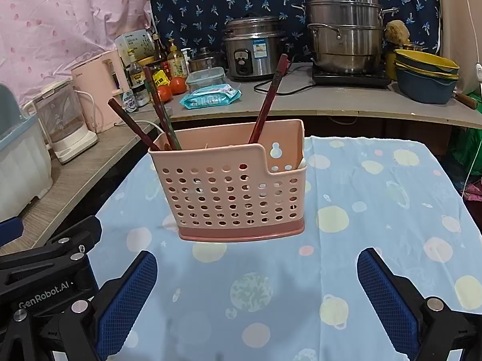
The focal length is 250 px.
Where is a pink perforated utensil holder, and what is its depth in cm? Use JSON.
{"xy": [228, 190], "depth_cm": 29.4}
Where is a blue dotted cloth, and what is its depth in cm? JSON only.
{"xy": [266, 336], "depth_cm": 22.9}
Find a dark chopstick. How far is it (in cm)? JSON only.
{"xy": [112, 103], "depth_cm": 22.5}
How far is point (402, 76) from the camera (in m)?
0.651
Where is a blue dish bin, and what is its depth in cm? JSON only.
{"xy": [424, 89], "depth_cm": 59.9}
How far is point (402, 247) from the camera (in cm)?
29.0
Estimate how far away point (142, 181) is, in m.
0.478
